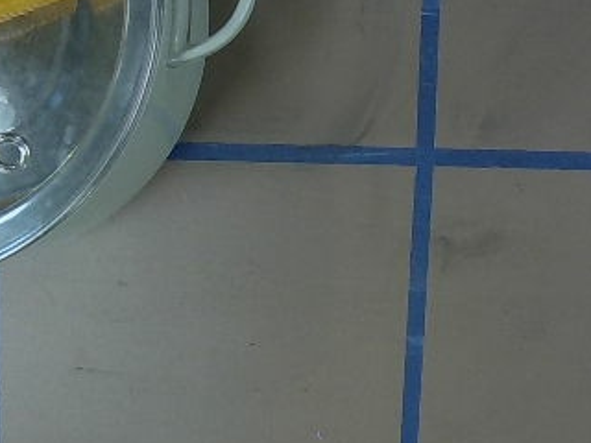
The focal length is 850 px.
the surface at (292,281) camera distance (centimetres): 48.2
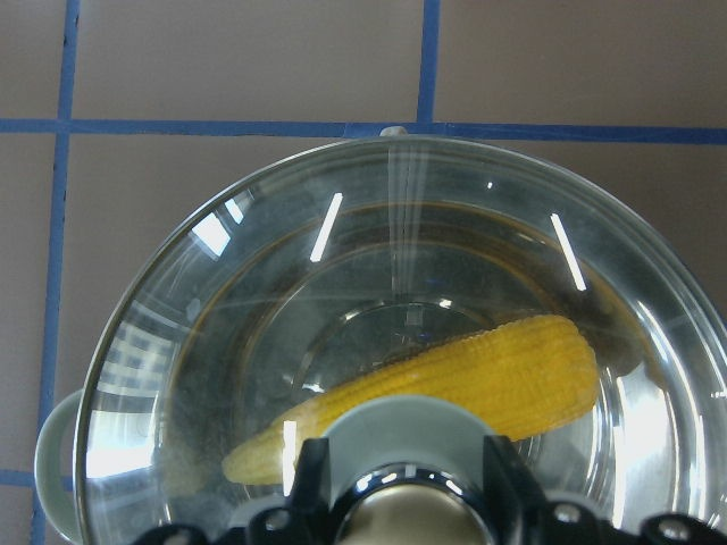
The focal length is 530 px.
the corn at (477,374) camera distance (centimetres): 22.9
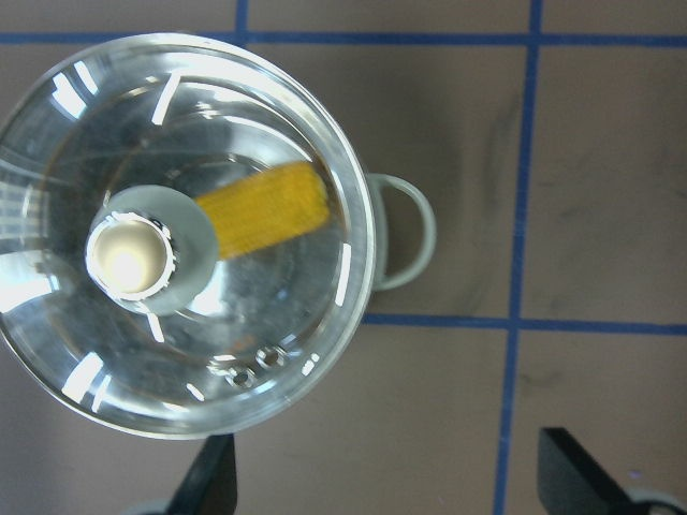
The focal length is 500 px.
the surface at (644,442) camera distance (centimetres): 40.2
